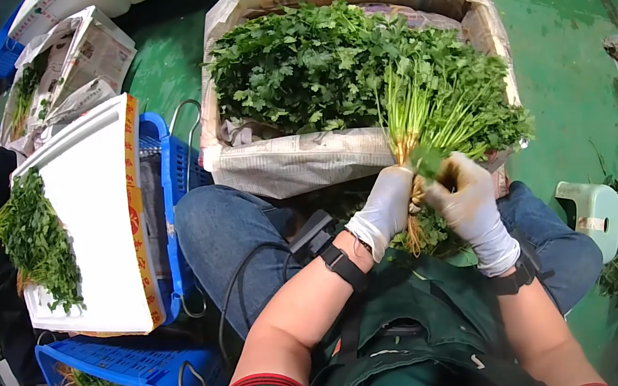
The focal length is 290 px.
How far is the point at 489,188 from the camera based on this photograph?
0.255 metres

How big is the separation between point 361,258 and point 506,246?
171mm

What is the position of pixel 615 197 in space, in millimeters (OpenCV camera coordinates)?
(903, -20, 492)

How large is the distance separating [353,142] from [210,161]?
0.246 meters

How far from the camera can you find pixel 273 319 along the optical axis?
31.0 centimetres

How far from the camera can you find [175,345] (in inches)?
27.32

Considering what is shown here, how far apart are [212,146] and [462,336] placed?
1.592ft

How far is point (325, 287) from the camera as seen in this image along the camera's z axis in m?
0.319

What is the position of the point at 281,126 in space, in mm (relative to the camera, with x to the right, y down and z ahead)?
(-52, -119, 513)

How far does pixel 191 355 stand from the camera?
0.574 meters

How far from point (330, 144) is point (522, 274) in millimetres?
333

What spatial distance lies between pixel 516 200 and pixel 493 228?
385 millimetres

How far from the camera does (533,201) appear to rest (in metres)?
0.509

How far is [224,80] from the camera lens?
41.5 cm

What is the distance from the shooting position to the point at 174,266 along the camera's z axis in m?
0.496

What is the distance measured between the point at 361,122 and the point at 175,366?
0.619 metres

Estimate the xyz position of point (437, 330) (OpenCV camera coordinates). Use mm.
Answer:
(164, 183, 322)

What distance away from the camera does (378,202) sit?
0.339m
